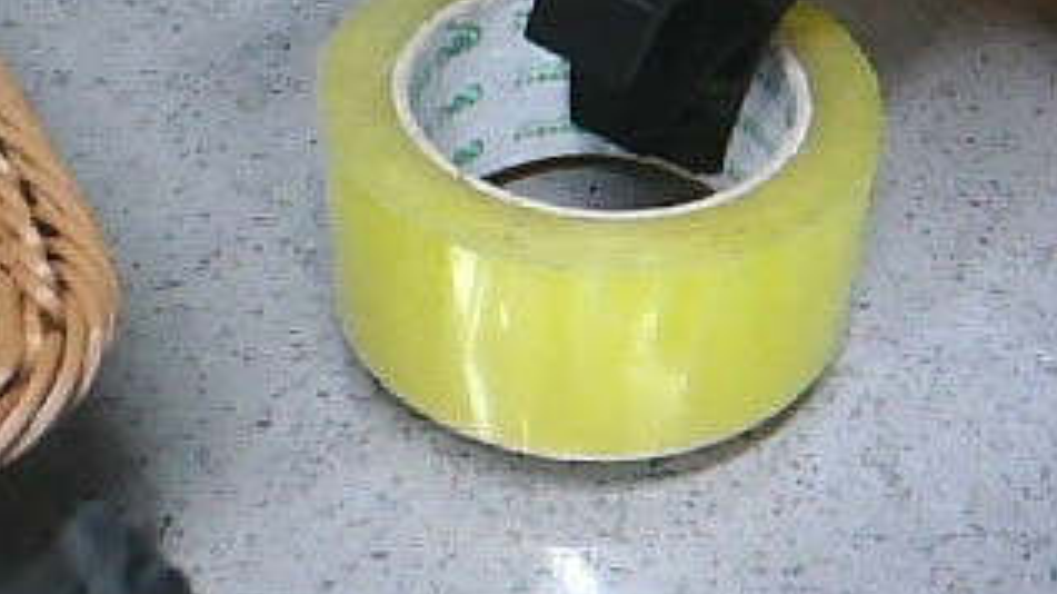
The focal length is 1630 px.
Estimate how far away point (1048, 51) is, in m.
0.422
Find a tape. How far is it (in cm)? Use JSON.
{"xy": [585, 332], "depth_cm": 29.3}
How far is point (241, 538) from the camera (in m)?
0.313
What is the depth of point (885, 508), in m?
0.329
